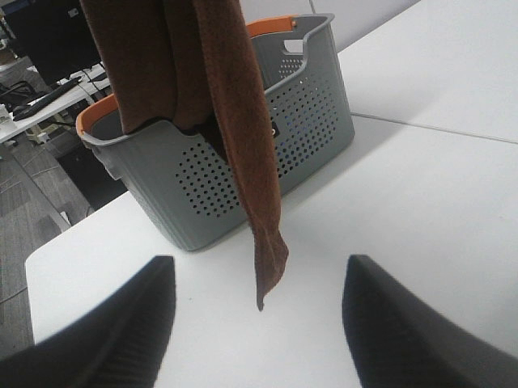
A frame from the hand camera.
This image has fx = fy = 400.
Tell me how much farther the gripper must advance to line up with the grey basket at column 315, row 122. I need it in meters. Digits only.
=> 0.411
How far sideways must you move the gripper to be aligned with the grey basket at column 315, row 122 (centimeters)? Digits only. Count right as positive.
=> 8.1
